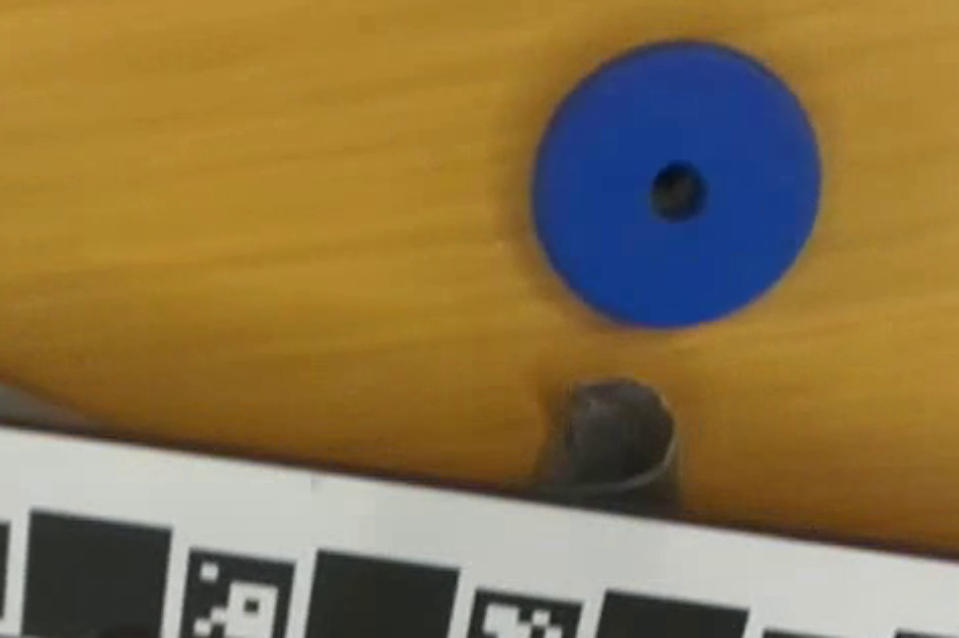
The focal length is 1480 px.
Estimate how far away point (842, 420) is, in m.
0.216
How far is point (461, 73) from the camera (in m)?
0.206
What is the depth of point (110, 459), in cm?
20.2
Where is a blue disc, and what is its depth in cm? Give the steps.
Location: (602, 160)
Endpoints: (531, 185), (822, 185)
Apparent size = 822 - 531 = 291 px
Actual size ~ 3.8 cm
Distance = focal length * actual size / apparent size = 1480 * 3.8 / 291 = 19.3 cm
